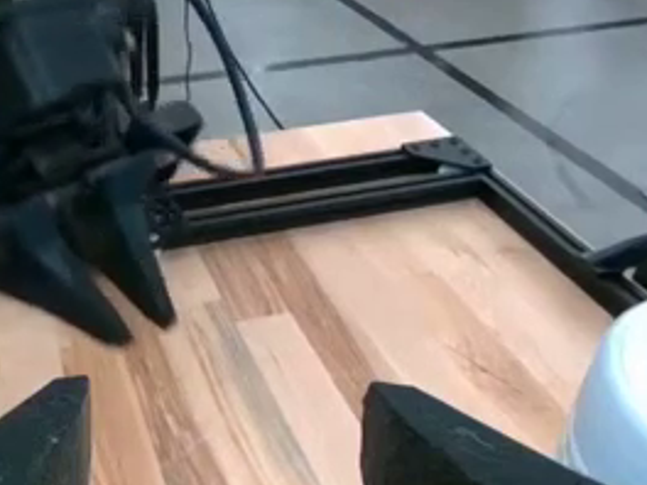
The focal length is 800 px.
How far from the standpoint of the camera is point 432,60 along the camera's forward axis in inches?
139.30

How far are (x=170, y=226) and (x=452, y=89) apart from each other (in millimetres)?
2763

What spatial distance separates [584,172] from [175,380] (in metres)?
2.475

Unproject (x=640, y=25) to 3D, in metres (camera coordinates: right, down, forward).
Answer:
(1.407, -0.988, 4.054)

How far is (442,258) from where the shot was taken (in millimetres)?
693

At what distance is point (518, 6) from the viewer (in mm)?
4215

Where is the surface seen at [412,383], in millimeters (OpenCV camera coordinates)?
(57, 96, 562)

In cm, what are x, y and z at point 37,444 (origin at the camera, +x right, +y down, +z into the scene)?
(-2.9, 2.1, 7.7)

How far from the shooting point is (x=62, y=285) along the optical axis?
0.326 meters

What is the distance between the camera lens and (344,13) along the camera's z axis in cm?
396.4

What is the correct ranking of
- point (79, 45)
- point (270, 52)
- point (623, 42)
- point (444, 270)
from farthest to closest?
point (623, 42) → point (270, 52) → point (444, 270) → point (79, 45)

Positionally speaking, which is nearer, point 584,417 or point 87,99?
point 584,417

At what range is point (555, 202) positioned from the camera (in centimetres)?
263.1

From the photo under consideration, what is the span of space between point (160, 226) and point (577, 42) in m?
3.497

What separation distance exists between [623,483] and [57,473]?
213 mm

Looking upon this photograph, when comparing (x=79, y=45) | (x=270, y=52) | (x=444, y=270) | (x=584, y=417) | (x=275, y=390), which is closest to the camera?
(x=584, y=417)

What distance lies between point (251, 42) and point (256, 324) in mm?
3115

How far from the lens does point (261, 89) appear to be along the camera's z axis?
319.0 centimetres

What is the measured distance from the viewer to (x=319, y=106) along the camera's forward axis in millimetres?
3095

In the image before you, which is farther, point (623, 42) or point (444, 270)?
point (623, 42)

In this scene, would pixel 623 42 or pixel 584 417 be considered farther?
pixel 623 42

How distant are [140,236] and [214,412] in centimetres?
19.6

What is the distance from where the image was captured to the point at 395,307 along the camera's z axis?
0.631 meters
